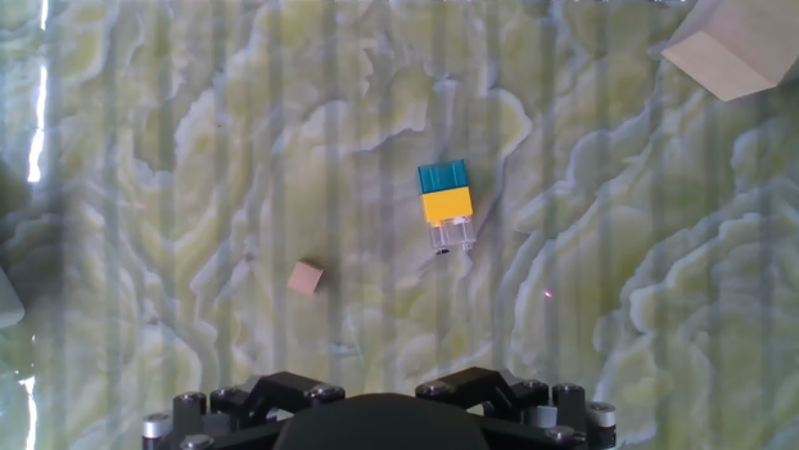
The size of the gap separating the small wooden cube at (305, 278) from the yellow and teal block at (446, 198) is 8 centimetres.
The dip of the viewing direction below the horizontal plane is 88°.
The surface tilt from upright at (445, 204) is 88°.
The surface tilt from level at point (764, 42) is 2°.
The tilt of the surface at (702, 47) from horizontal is 87°.
